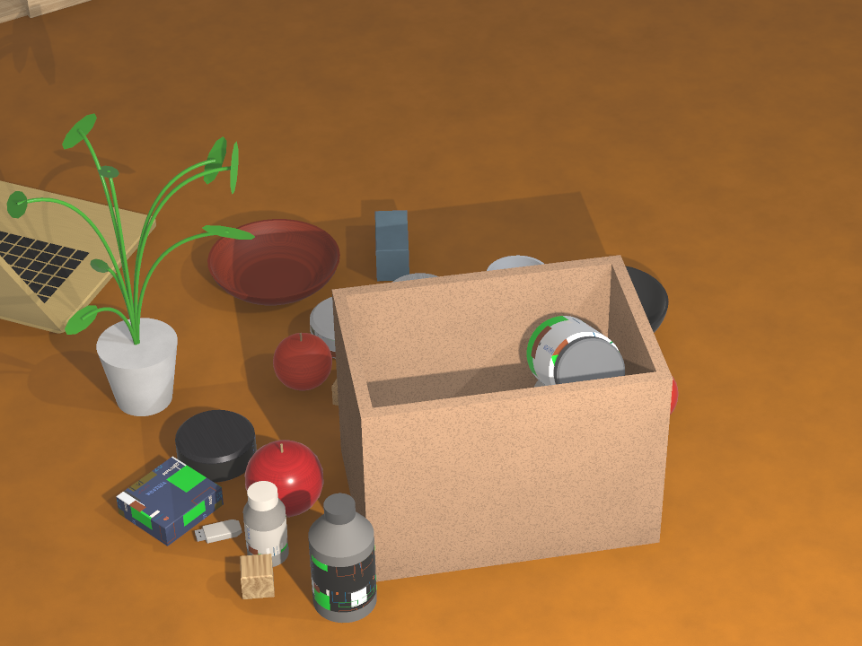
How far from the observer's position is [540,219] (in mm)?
2457

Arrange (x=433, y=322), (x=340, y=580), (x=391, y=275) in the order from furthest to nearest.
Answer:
(x=391, y=275)
(x=433, y=322)
(x=340, y=580)

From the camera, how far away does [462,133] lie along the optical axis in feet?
8.566

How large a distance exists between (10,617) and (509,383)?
22.36 inches

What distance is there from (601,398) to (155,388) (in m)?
0.537

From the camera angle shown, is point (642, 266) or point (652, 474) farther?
point (642, 266)

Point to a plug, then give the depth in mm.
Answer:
[219,531], 2024 mm

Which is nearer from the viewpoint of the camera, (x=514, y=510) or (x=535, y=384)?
(x=514, y=510)

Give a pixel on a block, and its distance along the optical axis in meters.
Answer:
(391, 245), 2.341 meters

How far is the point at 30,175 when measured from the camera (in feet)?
8.360

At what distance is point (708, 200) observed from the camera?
2483 mm

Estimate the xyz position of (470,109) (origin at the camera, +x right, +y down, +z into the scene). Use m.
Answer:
(0.054, -0.287, 2.655)

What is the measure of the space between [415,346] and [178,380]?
0.328 metres

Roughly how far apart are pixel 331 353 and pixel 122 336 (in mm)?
240

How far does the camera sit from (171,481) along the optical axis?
2057mm

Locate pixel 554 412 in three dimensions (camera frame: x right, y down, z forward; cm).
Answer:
(11.7, 8.5, 187.6)

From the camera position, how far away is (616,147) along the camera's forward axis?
2.579 m

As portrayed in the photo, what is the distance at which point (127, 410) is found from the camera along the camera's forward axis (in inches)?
85.65

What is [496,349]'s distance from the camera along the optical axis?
2.063 meters
